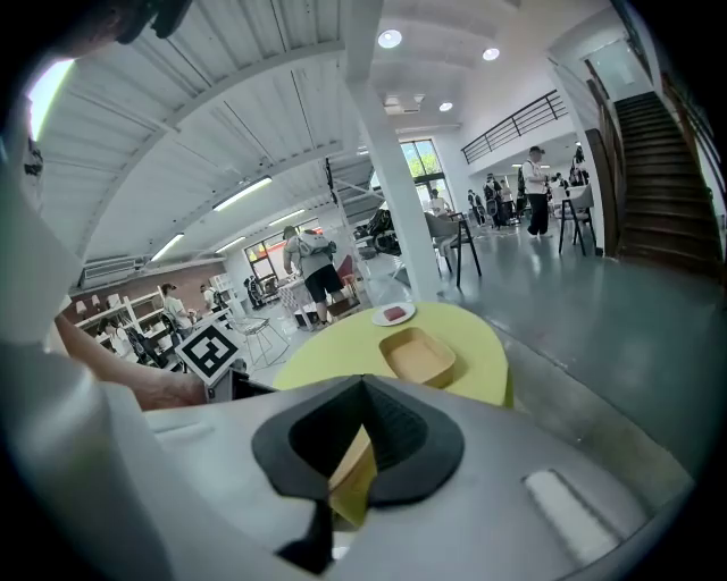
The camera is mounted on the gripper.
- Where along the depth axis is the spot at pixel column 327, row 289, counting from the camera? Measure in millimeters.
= 2323
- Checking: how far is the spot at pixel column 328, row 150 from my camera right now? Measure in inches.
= 94.1
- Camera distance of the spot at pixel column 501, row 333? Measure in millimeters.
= 830
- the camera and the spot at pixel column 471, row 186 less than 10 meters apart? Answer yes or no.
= yes
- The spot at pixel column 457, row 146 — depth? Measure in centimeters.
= 489.8
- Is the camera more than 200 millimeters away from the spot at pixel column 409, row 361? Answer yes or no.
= yes
